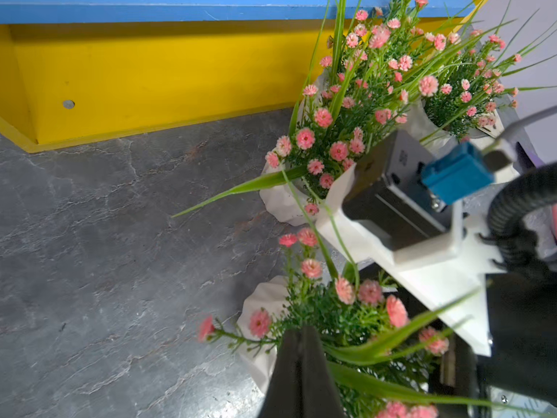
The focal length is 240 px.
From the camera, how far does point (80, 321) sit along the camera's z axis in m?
0.234

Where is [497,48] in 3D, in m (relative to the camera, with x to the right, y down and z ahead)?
(0.243, -0.167, 0.252)

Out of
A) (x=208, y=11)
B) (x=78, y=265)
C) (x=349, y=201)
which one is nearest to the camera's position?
(x=349, y=201)

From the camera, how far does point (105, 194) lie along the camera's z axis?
0.263 meters

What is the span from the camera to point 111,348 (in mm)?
235

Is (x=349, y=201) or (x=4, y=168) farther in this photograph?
(x=4, y=168)

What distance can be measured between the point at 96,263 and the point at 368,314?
0.253 metres

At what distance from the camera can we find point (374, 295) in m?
0.117

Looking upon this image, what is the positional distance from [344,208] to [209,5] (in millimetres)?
175

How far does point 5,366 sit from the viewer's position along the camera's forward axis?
21.6 centimetres

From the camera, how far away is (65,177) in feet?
0.845

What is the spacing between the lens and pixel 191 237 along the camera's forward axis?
0.900ft

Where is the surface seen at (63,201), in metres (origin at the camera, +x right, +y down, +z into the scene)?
(-0.207, -0.007, 0.252)

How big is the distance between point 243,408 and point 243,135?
0.283 meters

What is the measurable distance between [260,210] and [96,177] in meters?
0.173

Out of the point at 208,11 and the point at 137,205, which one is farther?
the point at 137,205

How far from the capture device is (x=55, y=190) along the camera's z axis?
0.830 ft

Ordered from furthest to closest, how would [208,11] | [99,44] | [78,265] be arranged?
[99,44]
[78,265]
[208,11]

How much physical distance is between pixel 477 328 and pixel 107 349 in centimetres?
28.1

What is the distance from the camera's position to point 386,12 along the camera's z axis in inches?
9.16

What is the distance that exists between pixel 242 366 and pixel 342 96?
256 millimetres

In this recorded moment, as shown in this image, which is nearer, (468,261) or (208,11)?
(468,261)

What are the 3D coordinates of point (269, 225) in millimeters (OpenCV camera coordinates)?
(-10, 18, 301)
